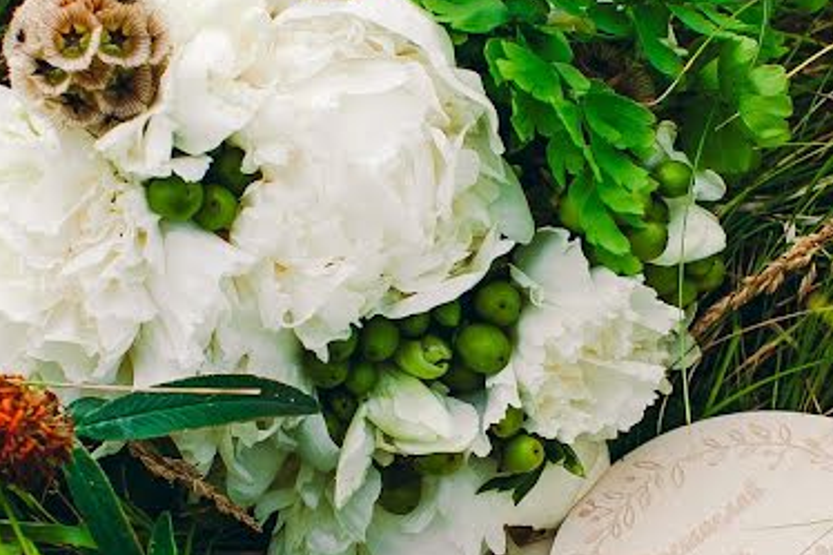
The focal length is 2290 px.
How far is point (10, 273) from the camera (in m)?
0.463
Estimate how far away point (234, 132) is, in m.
0.462
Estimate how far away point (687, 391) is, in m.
0.564
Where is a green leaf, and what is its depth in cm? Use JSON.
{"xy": [188, 409], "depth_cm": 47.3}
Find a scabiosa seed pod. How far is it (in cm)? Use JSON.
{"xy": [90, 47], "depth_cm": 44.5}
